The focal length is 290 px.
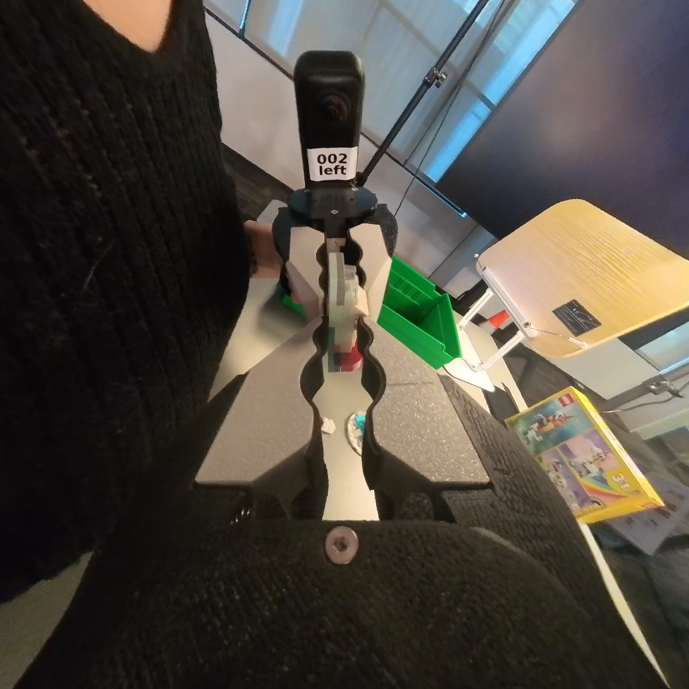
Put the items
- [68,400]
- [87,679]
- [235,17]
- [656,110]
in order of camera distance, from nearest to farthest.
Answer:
[87,679] → [68,400] → [656,110] → [235,17]

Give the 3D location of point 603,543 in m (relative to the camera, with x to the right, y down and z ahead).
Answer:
(1.692, 1.301, 1.886)

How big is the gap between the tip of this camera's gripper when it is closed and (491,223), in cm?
160.2

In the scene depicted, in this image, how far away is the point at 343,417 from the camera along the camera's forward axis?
0.38m

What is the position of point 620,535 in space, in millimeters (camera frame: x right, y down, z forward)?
(1779, 1233, 1865)

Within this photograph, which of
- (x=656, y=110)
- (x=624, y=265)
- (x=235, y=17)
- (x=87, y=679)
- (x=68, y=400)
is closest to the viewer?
(x=87, y=679)

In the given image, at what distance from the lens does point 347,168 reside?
0.775 ft

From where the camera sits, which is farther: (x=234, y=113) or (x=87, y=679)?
(x=234, y=113)

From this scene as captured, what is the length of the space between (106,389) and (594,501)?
60.5 cm

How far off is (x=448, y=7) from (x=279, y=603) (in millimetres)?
3148

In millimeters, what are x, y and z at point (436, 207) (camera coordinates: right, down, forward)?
(884, -1313, 2766)

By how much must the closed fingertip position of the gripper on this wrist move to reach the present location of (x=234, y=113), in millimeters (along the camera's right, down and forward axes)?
(-904, -1888, 2231)

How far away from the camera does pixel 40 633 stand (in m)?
0.16

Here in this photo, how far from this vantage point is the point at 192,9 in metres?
0.15

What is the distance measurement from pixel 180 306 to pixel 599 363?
507.2 cm

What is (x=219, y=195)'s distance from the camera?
0.19m

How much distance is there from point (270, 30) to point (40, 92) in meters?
3.06

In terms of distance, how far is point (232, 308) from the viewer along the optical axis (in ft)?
0.74

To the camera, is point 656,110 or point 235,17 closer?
point 656,110

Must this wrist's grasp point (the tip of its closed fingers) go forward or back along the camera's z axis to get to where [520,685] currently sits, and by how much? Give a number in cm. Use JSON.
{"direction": "back", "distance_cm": 11.6}

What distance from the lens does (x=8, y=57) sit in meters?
0.07

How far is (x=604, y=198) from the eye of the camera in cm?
133.8

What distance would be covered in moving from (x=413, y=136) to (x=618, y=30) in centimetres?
165.9

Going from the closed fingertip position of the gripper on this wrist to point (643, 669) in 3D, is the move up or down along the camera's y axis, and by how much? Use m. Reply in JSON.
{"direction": "down", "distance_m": 0.059}

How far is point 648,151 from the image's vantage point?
120.9cm

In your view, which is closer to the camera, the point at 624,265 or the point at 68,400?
the point at 68,400

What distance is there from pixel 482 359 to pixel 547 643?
31.49 inches
